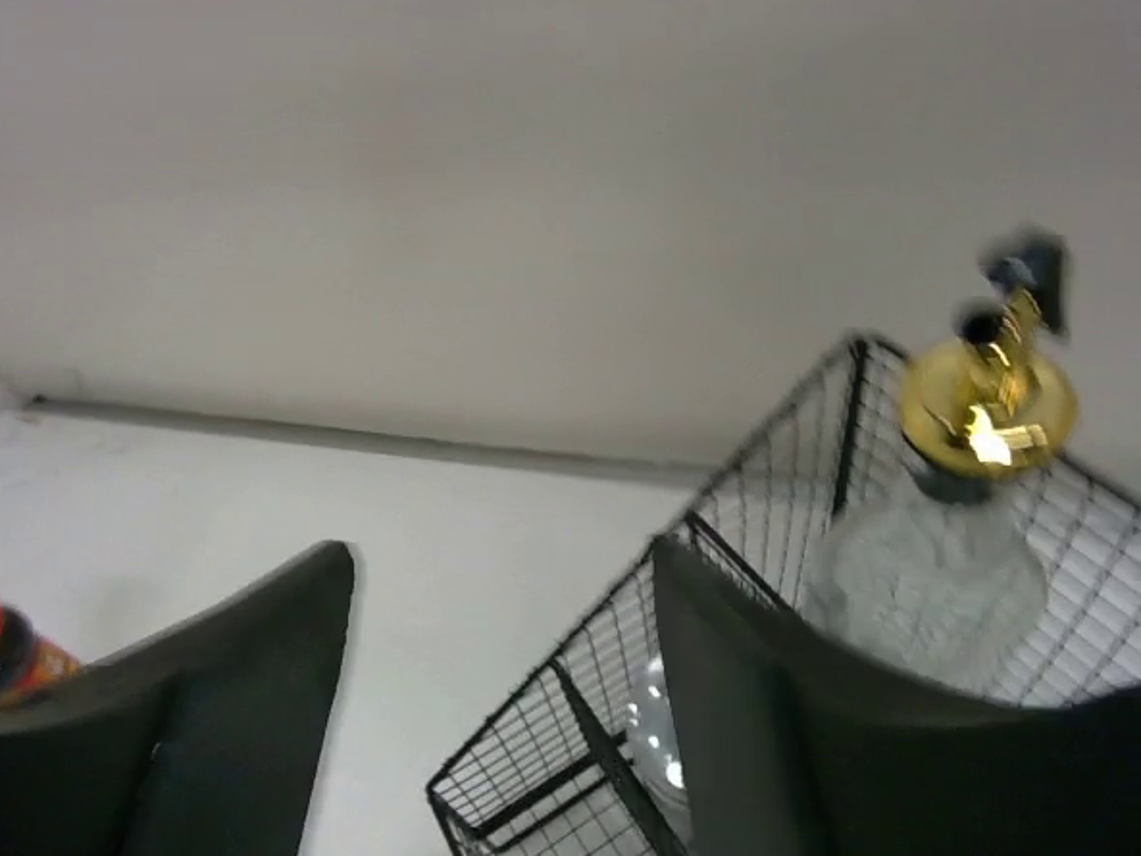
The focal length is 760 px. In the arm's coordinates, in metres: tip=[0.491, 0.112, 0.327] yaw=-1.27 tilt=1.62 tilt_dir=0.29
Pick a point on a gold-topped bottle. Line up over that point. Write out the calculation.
Gold-topped bottle: at (972, 493)
Going straight down, the gripper lands: below the image
Error right in the image ≈ 0.103 m
Error up in the image ≈ 0.024 m
Image right, in the arm's axes = (cos(yaw), sin(yaw)) = (cos(-1.27), sin(-1.27)) = (0.296, -0.955)
Image up, in the arm's axes = (-sin(yaw), cos(yaw)) = (0.955, 0.296)
Move = error right × image right + error up × image up = 0.103 × (0.296, -0.955) + 0.024 × (0.955, 0.296) = (0.053, -0.091) m
Goal = tip + move = (0.491, 0.112) + (0.053, -0.091) = (0.544, 0.021) m
Distance to move = √(0.053² + (-0.091)²) = 0.105 m
Lined up before the move (within 0.02 m)? 0.105 ≥ 0.02, so no
